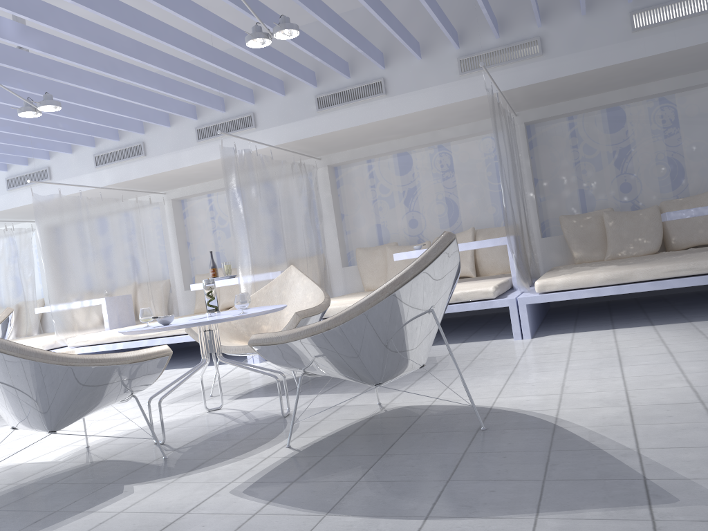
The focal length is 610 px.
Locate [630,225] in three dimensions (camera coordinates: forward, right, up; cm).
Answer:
(573, 258, 37)

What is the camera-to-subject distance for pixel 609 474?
1699 mm

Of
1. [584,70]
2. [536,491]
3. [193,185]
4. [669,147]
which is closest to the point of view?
[536,491]

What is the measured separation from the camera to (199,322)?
2675 millimetres

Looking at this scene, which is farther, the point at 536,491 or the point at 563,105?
the point at 563,105

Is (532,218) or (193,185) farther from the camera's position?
(193,185)

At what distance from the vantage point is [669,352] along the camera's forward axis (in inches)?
126

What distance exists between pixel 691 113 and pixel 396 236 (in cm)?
316

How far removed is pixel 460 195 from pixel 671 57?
94.0 inches

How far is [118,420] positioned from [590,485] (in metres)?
2.74

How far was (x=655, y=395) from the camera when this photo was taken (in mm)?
2427

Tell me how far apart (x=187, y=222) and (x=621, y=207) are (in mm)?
5177

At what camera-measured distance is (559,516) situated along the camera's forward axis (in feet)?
4.89

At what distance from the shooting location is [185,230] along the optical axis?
8.00 m

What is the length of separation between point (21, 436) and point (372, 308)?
248 centimetres

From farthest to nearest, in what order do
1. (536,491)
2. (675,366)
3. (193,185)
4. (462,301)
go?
(193,185) > (462,301) > (675,366) > (536,491)

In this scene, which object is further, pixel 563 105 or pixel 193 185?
pixel 193 185

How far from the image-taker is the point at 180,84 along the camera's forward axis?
18.5ft

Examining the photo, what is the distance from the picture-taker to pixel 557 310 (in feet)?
19.0

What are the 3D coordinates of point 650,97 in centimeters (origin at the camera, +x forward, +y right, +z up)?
(590, 286, 161)

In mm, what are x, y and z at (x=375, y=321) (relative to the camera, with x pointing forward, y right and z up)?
(2202, 78, -202)

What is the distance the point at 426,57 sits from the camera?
5518 mm

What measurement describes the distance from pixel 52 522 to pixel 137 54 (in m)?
3.63
